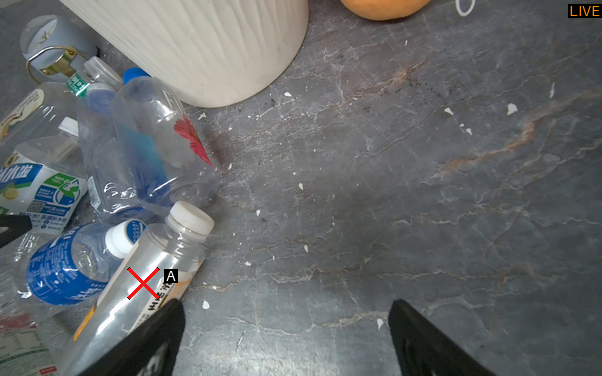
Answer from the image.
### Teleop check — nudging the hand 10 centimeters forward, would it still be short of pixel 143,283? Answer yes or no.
no

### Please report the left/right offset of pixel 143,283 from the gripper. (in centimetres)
11.2 centimeters left

